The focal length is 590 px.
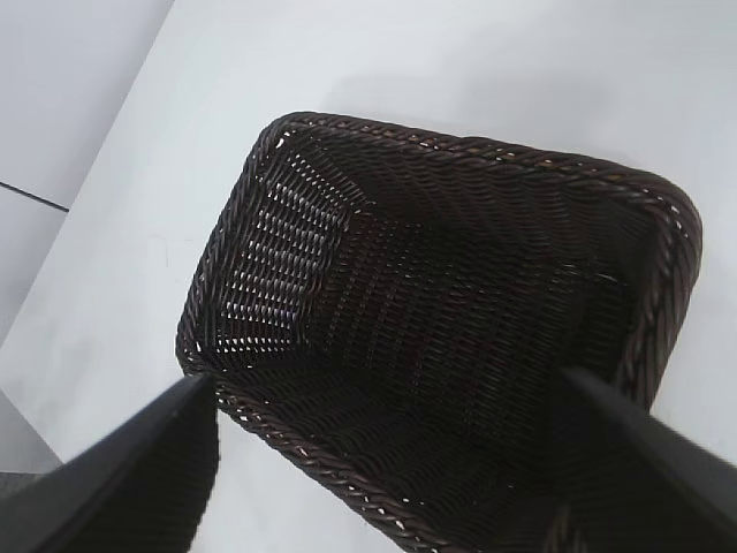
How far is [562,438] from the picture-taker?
0.12 meters

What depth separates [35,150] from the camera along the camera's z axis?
68.8 centimetres

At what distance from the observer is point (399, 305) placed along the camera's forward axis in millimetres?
418

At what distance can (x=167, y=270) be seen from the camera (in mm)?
575

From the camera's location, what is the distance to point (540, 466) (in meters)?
0.33

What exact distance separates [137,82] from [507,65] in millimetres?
493

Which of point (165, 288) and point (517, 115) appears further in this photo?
point (165, 288)

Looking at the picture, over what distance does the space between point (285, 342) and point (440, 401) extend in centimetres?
13.0

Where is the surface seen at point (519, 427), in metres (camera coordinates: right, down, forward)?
(0.086, 0.096, 0.346)

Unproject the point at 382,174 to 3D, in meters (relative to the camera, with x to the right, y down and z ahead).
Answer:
(0.007, -0.059, 0.391)

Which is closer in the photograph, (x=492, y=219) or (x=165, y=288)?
(x=492, y=219)

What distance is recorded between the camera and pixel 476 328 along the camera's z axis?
0.38m

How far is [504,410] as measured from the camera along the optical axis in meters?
0.35

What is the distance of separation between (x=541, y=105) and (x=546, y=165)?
0.17 metres

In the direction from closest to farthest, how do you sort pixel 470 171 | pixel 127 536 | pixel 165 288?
pixel 127 536 < pixel 470 171 < pixel 165 288

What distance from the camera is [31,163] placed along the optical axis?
0.69 metres

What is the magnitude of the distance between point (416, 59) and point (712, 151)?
25.3 centimetres

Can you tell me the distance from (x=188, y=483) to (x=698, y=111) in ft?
1.25

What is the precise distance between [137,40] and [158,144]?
0.17 meters

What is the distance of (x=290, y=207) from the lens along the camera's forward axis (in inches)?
17.25

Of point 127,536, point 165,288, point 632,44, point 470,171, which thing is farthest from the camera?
point 165,288

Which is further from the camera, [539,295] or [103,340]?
[103,340]

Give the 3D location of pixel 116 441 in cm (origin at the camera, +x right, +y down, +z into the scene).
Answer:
(-3.9, 2.7, 9.1)
